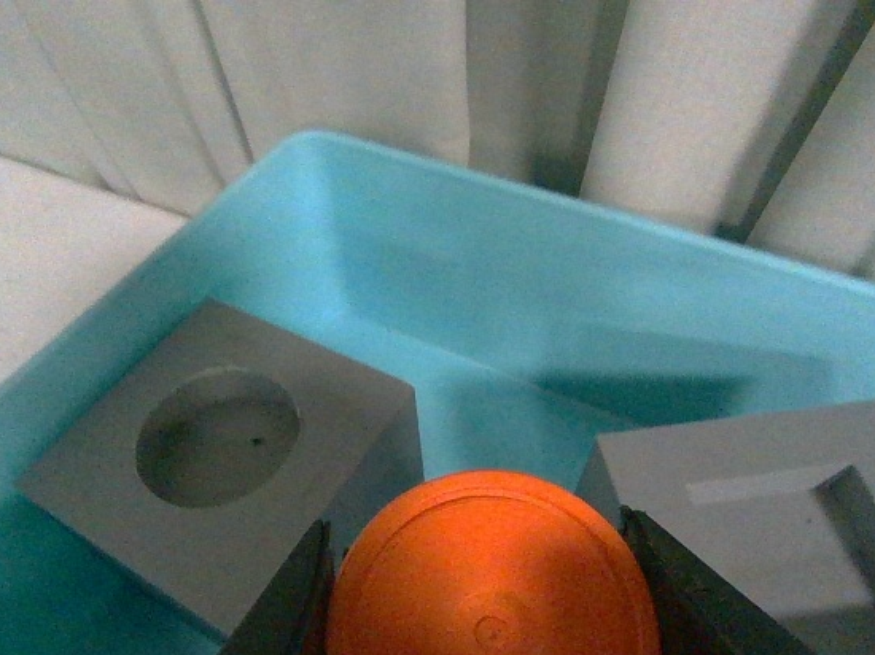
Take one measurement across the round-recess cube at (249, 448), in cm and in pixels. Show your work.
Real size ≈ 8.7 cm
Endpoints: (127, 568), (344, 356)
Apparent size = √((344 - 127)² + (568 - 356)²) = 303 px
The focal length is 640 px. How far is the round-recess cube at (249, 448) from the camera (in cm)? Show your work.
Distance = focal length · real size / apparent size = 640 · 8.7 / 303 = 18.4 cm
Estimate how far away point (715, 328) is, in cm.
21.5
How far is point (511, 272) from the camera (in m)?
0.25
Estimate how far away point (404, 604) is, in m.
0.08
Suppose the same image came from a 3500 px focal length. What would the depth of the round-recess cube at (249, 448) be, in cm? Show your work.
Distance = focal length · real size / apparent size = 3500 · 8.7 / 303 = 100.5 cm
